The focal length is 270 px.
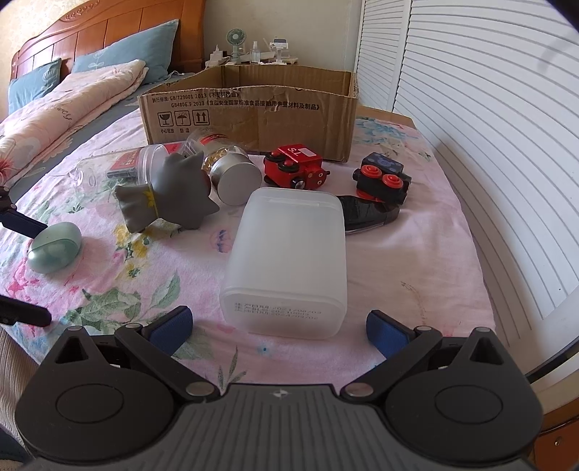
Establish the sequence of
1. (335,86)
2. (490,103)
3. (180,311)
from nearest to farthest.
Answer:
1. (180,311)
2. (490,103)
3. (335,86)

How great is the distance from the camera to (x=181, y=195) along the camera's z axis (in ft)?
0.606

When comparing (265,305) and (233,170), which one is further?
(233,170)

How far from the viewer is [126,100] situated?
83.2 cm

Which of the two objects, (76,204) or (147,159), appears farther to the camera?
(76,204)

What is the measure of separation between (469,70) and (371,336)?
20.58 inches

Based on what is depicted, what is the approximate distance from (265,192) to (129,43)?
1440mm

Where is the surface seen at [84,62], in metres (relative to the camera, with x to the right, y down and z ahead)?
(-1.089, -1.034, 0.914)

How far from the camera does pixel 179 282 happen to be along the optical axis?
17.0cm

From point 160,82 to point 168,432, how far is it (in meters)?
1.356

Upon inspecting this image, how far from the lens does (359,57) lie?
1163 mm

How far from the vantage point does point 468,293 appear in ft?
0.531

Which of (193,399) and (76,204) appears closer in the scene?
(193,399)

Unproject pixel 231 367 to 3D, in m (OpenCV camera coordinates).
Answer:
(-0.026, 0.063, 0.131)

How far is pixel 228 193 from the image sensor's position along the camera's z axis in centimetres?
21.0

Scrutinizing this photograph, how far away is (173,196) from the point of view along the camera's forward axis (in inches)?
7.18

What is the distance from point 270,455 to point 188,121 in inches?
12.28

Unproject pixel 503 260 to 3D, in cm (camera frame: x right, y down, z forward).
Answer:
(33.4, 1.8, 30.1)

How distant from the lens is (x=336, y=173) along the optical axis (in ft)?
0.873

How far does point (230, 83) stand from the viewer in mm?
443

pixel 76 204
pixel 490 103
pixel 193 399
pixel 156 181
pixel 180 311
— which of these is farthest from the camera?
pixel 490 103

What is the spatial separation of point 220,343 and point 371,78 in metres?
1.267

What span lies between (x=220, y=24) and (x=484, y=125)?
1.472 m
